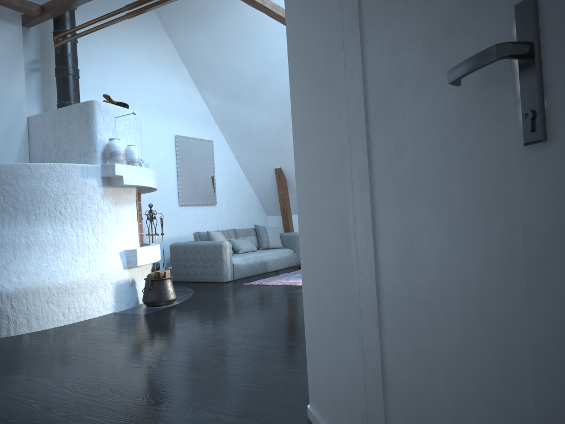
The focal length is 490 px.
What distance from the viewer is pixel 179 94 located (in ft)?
27.8

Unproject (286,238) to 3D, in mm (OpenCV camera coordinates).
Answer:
(77, 499, 9119)

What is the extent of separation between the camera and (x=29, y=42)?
618 centimetres

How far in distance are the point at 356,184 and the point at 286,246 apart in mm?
7690

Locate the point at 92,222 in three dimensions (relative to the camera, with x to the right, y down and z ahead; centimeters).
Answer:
(-201, 11, 517)

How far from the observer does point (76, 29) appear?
18.8 ft

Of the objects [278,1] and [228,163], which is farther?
[228,163]

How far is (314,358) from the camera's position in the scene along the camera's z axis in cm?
207

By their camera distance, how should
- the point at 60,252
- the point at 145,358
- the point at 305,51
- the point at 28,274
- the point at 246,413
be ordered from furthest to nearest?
the point at 60,252 → the point at 28,274 → the point at 145,358 → the point at 246,413 → the point at 305,51

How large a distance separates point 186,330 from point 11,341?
58.1 inches

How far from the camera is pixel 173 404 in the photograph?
8.04ft

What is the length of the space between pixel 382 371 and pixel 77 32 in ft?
22.7

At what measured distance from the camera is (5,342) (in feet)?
13.5

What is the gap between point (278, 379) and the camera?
2728 mm

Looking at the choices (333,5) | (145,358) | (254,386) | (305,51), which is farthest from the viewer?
(145,358)

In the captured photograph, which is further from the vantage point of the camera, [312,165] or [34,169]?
[34,169]

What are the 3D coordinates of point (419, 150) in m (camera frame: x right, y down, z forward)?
(0.30, -0.14, 1.09)

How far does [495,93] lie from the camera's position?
2.70 feet

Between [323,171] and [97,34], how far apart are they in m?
6.45

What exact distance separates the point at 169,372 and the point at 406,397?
209cm

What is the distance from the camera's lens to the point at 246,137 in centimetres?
924

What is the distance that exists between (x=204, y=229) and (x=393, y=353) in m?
7.71

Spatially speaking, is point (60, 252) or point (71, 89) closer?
point (60, 252)
